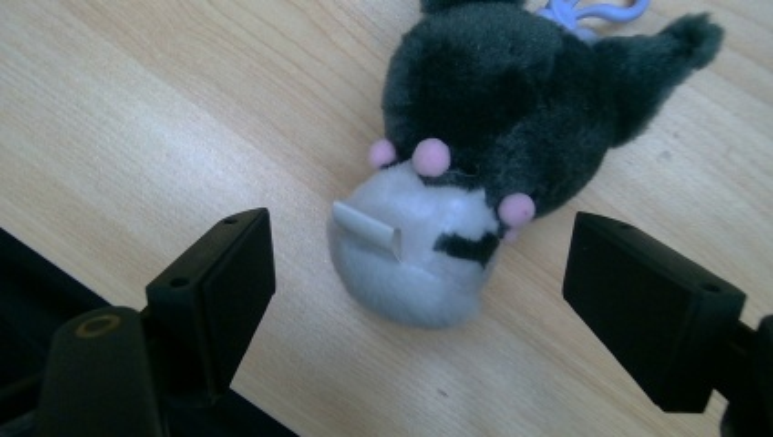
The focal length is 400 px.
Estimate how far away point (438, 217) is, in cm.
10.5
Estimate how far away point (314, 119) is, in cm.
15.3
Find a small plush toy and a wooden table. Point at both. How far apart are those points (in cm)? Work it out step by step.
Small plush toy: at (474, 173), depth ≈ 10.8 cm
Wooden table: at (137, 110), depth ≈ 15.6 cm
Offset across the image ≈ 12.7 cm
Depth offset = 15.6 − 10.8 = 4.8 cm
Total distance = √(offset across the image² + depth offset²) = √(12.7² + 4.8²) = 13.6 cm
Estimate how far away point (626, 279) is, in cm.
8.0
